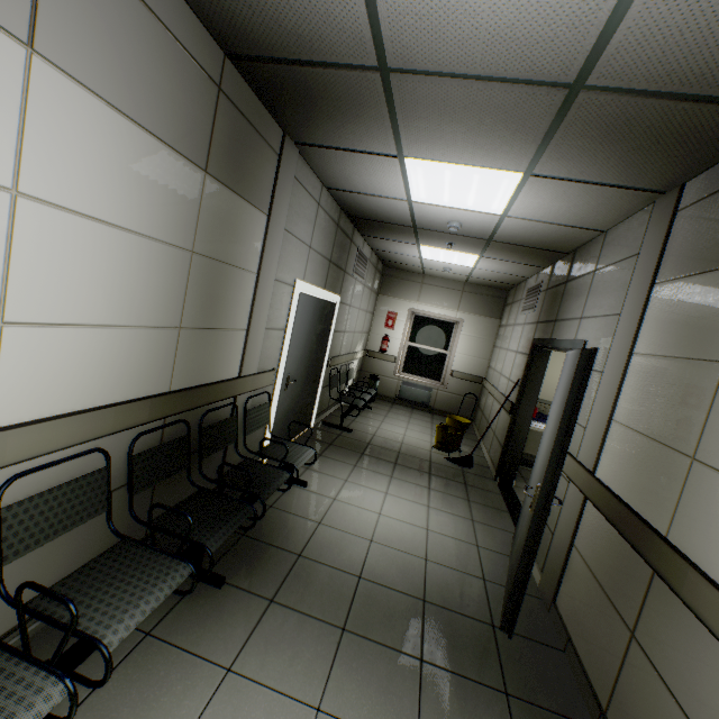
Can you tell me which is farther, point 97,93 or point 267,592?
point 267,592

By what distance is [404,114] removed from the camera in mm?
2355

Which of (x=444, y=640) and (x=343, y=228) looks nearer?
(x=444, y=640)

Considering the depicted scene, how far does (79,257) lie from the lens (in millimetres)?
1627

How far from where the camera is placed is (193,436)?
9.24ft

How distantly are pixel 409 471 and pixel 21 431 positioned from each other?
429 cm

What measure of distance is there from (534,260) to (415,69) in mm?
3975

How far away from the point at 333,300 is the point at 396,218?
4.85 feet

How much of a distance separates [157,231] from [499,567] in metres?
3.77

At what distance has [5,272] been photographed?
137cm

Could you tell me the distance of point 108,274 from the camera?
1786 millimetres

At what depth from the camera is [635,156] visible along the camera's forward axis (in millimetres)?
2262

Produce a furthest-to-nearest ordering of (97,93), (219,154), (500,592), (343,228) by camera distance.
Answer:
(343,228), (500,592), (219,154), (97,93)

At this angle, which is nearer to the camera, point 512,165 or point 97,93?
point 97,93

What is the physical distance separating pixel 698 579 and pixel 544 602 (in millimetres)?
1714

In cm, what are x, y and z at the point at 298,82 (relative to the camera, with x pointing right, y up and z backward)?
(-39, 175, -228)

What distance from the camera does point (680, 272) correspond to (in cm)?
227

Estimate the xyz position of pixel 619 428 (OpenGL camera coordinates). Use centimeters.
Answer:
(182, -48, -252)

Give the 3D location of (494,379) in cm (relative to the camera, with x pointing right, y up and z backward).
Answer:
(280, -41, -744)

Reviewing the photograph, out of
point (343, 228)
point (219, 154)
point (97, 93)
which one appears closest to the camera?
point (97, 93)

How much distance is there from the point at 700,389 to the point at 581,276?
2446 millimetres

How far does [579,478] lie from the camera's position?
281 cm

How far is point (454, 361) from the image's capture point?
28.9 ft
